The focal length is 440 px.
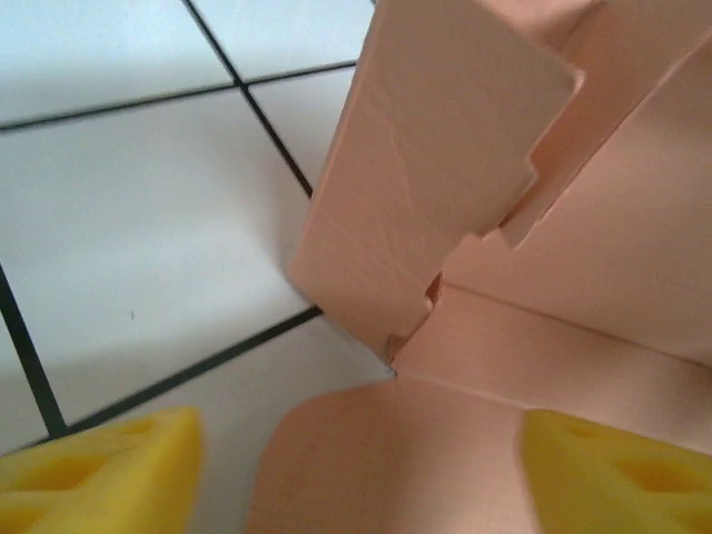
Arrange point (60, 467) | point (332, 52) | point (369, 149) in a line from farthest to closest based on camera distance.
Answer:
1. point (332, 52)
2. point (369, 149)
3. point (60, 467)

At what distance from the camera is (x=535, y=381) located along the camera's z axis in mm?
160

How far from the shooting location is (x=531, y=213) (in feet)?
0.27

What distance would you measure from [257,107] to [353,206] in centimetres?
9.5

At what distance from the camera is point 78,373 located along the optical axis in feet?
0.38

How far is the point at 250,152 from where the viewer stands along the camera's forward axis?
0.17 metres

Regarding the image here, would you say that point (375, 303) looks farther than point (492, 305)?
No

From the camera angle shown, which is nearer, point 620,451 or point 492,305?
point 620,451

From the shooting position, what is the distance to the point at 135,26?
17.8 centimetres

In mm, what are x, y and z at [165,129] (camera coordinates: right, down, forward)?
(-69, -51, 160)

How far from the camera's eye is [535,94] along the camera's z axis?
70mm

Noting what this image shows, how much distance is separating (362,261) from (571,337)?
0.339ft

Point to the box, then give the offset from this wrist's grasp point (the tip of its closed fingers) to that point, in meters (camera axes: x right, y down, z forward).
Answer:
[444,167], offset (0.017, -0.054, -0.006)

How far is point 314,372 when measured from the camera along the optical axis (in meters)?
0.14

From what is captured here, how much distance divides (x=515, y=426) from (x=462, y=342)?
3.3 cm

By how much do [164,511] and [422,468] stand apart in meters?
0.08

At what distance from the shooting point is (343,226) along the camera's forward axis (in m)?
0.12

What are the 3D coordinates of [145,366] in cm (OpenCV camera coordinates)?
(-5.8, 2.7, 12.3)
